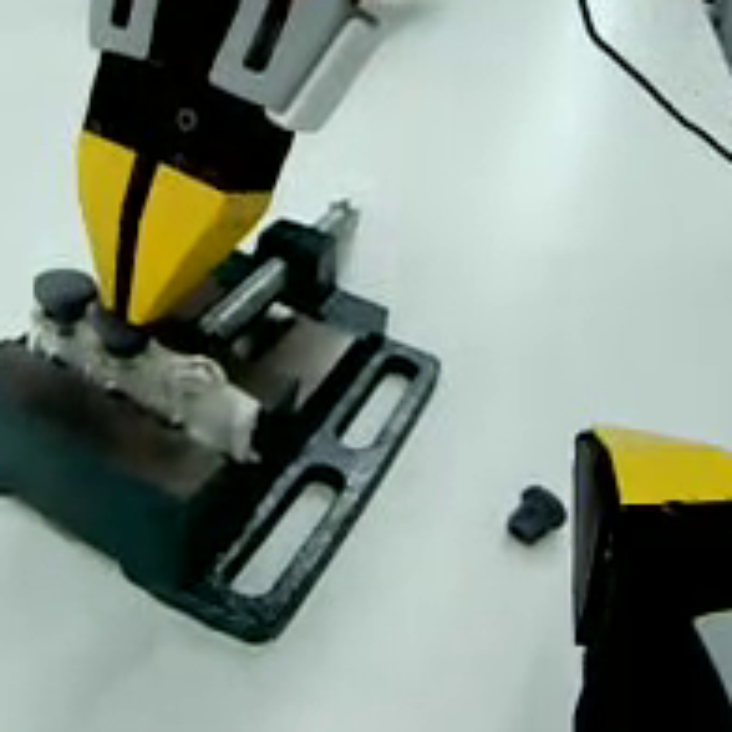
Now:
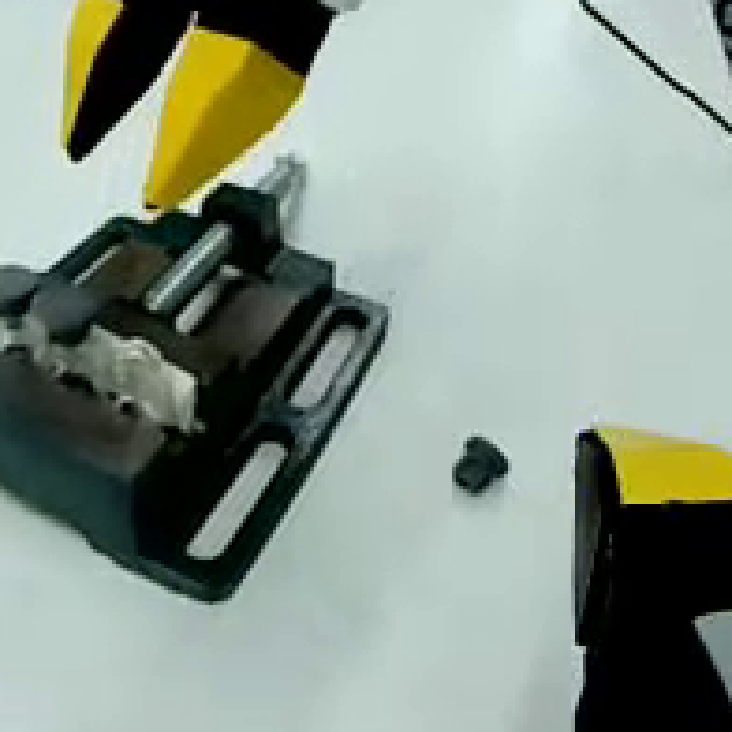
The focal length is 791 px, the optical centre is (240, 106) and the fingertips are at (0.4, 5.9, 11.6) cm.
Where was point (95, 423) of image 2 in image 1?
[145, 444]
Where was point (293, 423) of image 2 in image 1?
[343, 464]
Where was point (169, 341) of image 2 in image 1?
[229, 365]
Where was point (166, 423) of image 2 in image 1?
[220, 450]
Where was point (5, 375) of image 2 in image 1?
[49, 385]
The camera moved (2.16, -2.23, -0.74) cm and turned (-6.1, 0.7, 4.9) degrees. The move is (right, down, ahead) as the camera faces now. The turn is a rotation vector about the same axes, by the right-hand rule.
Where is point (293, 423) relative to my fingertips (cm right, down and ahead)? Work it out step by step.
In image 1: (343, 464)
Lens distortion: too large to triangulate
Depth by eye ≈ 26.0 cm
Right of the camera ≈ 1.8 cm
Down from the camera ≈ 11.1 cm
From the fingertips = (right, down, depth) - fingertips = (1.8, 11.1, 26.0) - (0.4, 5.9, 11.6) = (1.4, 5.2, 14.4) cm
Between the fingers? no
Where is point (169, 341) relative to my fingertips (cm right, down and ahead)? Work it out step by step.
In image 1: (229, 365)
Lens distortion: small
Without the rotation = (229, 365) rotated by (6.1, -0.7, -4.9) degrees = (238, 275)
Disparity in x = 238 - 169 = 69 px
Pixels from centre = 238 - 240 = -2 px
Depth = (focal length · move right - pixels from centre · move ahead) / disparity = (791 · 2.16 - (-2) · (-0.74)) / 69 = (1708.56 - 1.48) / 69 = 1707.08 / 69 = 24.7 cm
Right of the camera ≈ -2.3 cm
Down from the camera ≈ 7.6 cm
From the fingertips = (right, down, depth) - fingertips = (-2.3, 7.6, 24.7) - (0.4, 5.9, 11.6) = (-2.7, 1.7, 13.1) cm
Between the fingers? no
